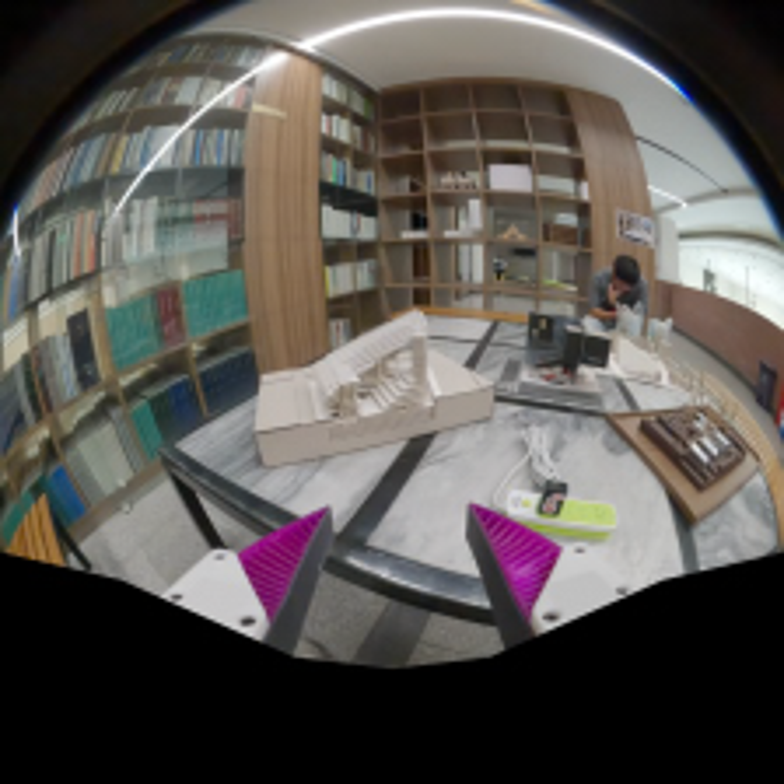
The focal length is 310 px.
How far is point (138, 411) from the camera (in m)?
1.042
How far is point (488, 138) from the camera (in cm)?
249.5
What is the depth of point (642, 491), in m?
0.423
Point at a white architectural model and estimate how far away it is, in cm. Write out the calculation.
Location: (386, 386)
Edges: (356, 341), (382, 443)
Apparent size = √((382 - 356)² + (443 - 341)²) = 105 px
Real size ≈ 23.0 cm
Distance = focal length · real size / apparent size = 310 · 23.0 / 105 = 67.9 cm
